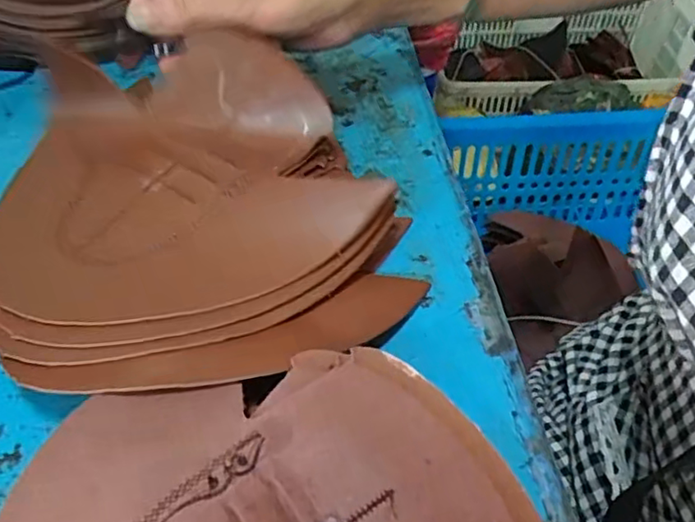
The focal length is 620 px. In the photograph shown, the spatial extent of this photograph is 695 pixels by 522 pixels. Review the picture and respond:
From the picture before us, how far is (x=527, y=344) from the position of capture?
0.668 m

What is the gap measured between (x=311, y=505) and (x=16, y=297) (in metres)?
0.153

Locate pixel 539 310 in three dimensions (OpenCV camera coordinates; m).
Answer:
(0.209, 0.054, 0.686)

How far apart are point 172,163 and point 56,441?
145mm

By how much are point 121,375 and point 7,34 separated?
0.283 m

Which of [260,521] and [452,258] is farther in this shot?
[452,258]

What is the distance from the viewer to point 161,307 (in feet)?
0.819

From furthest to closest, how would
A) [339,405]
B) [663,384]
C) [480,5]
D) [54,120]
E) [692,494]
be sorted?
[480,5], [54,120], [663,384], [692,494], [339,405]

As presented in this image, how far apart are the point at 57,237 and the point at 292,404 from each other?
14.1 cm

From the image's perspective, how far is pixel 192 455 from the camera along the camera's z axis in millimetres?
201

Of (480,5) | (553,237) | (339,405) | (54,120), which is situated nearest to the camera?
(339,405)

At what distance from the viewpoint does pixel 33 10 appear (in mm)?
385

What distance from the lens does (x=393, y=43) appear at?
42.9 cm

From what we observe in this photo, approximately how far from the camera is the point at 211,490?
0.192 m

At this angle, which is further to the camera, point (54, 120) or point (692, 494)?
point (54, 120)

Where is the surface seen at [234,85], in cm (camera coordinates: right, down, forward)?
(-5.8, -9.0, 31.7)

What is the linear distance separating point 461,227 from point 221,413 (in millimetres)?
157

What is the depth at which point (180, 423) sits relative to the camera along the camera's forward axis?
0.211m

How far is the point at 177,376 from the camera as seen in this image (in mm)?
228

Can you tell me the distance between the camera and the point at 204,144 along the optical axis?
0.306 m

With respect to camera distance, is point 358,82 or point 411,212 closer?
point 411,212

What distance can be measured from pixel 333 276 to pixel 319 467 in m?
0.092

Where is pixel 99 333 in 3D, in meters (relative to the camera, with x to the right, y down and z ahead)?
(-0.097, 0.028, 0.240)
